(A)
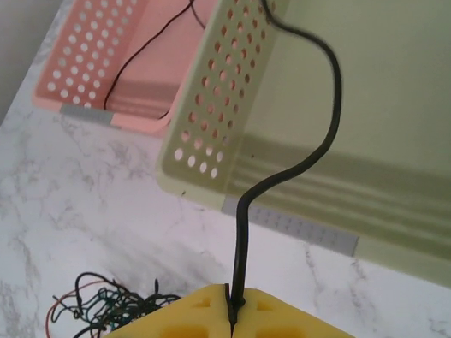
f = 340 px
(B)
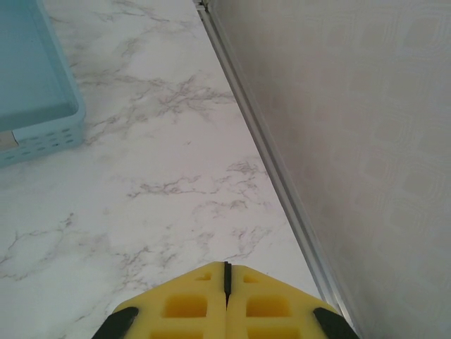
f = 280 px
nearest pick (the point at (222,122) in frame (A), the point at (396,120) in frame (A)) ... The point at (396,120) in frame (A)
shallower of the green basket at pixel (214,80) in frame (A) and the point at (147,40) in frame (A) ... The green basket at pixel (214,80) in frame (A)
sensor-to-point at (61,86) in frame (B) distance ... 35.1 cm
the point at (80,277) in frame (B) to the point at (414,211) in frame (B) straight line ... 37.7 cm
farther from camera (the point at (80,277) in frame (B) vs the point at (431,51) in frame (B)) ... The point at (80,277) in frame (B)
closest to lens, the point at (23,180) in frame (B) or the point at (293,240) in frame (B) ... The point at (23,180) in frame (B)
